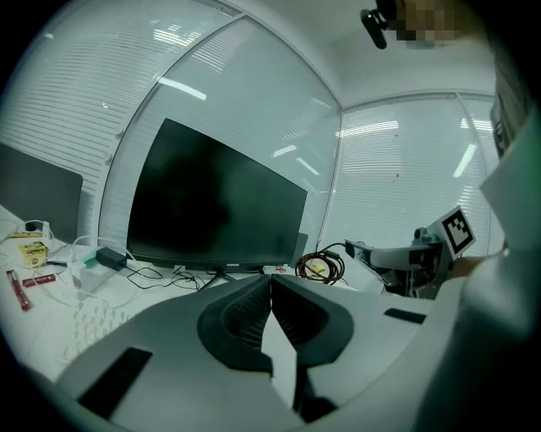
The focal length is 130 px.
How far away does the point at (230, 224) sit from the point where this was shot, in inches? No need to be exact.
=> 15
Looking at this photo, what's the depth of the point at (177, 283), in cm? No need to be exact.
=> 33
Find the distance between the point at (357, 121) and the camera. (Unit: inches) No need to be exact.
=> 37
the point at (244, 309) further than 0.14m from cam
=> No.
